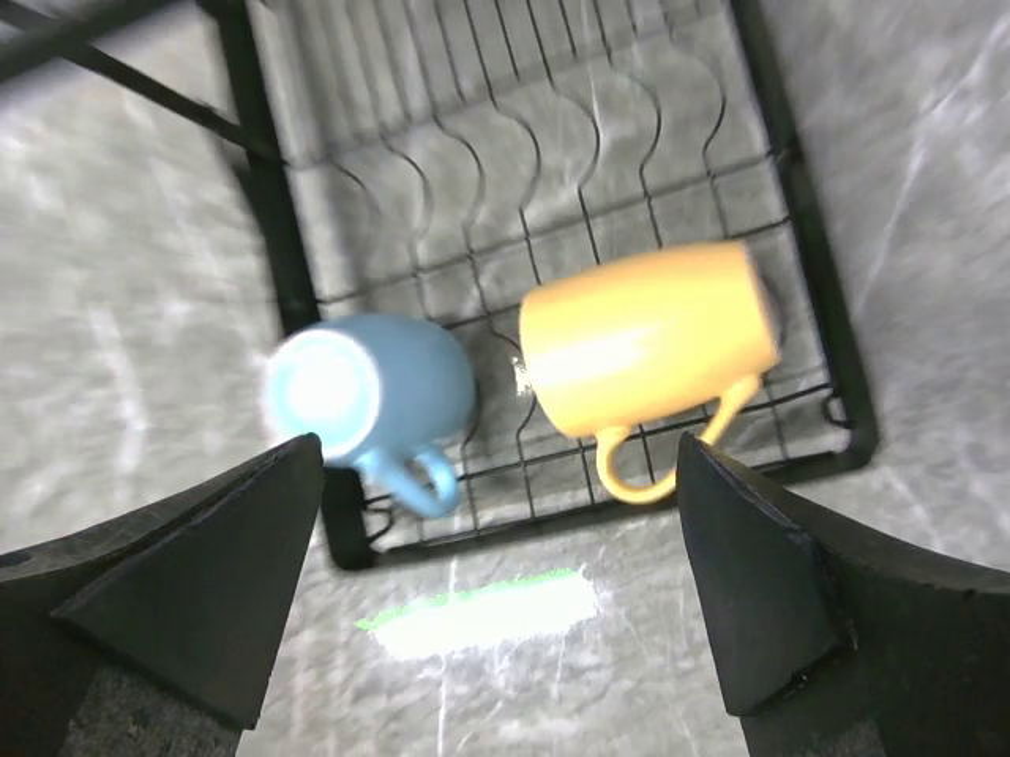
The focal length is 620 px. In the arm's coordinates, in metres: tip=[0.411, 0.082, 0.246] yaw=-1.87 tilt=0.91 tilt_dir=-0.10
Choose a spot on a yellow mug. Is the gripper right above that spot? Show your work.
Yellow mug: at (636, 339)
Going straight down, the gripper lands at: (587, 417)
Offset right in the image ≈ 0.024 m
Offset up in the image ≈ 0.036 m
Image right, in the arm's axes = (cos(yaw), sin(yaw)) = (cos(-1.87), sin(-1.87)) = (-0.295, -0.956)
Image up, in the arm's axes = (-sin(yaw), cos(yaw)) = (0.956, -0.295)
Move = offset right × image right + offset up × image up = 0.024 × (-0.295, -0.956) + 0.036 × (0.956, -0.295) = (0.027, -0.034) m
Target = tip + move = (0.411, 0.082) + (0.027, -0.034) = (0.438, 0.048) m
Distance to move = √(0.027² + (-0.034)²) = 0.043 m
Lined up (within 0.02 m)? 0.043 ≥ 0.02, so no
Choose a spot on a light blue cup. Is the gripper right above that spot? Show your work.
Light blue cup: at (376, 382)
Going straight down, the gripper lands at: (587, 417)
Offset right in the image ≈ -0.086 m
Offset up in the image ≈ 0.016 m
Image right, in the arm's axes = (cos(yaw), sin(yaw)) = (cos(-1.87), sin(-1.87)) = (-0.295, -0.956)
Image up, in the arm's axes = (-sin(yaw), cos(yaw)) = (0.956, -0.295)
Move = offset right × image right + offset up × image up = -0.086 × (-0.295, -0.956) + 0.016 × (0.956, -0.295) = (0.041, 0.077) m
Target = tip + move = (0.411, 0.082) + (0.041, 0.077) = (0.452, 0.159) m
Distance to move = √(0.041² + 0.077²) = 0.087 m
Lined up (within 0.02 m)? 0.087 ≥ 0.02, so no
